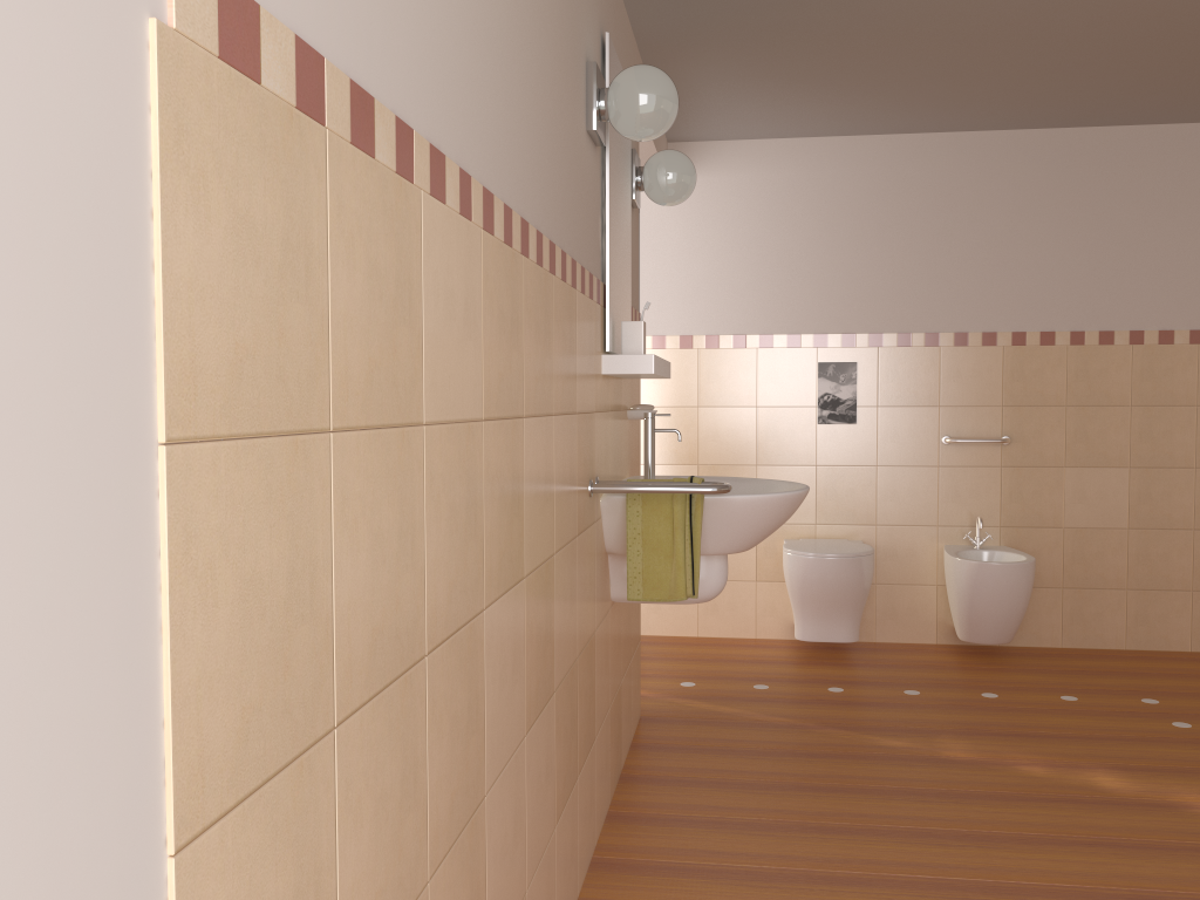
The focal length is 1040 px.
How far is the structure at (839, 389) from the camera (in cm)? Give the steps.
Edge pixels: (837, 362), (836, 424)
True span ≈ 27.7 cm
Span in the image = √((837 − 836)² + (424 − 362)²) = 62 px
Distance = focal length × true span / span in the image = 1040 × 27.7 / 62 = 464.6 cm
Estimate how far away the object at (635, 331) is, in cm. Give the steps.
Edge pixels: (645, 303), (640, 354)
True span ≈ 13.7 cm
Span in the image = √((645 − 640)² + (354 − 303)²) = 51 px
Distance = focal length × true span / span in the image = 1040 × 13.7 / 51 = 279.4 cm
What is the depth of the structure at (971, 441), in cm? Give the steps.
Edge pixels: (940, 439), (1010, 439)
True span ≈ 30.8 cm
Span in the image = 1010 − 940 = 70 px
Distance = focal length × true span / span in the image = 1040 × 30.8 / 70 = 457.6 cm
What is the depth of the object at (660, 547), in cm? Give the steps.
Edge pixels: (664, 492), (664, 602)
True span ≈ 26.8 cm
Span in the image = 602 − 492 = 110 px
Distance = focal length × true span / span in the image = 1040 × 26.8 / 110 = 253.4 cm
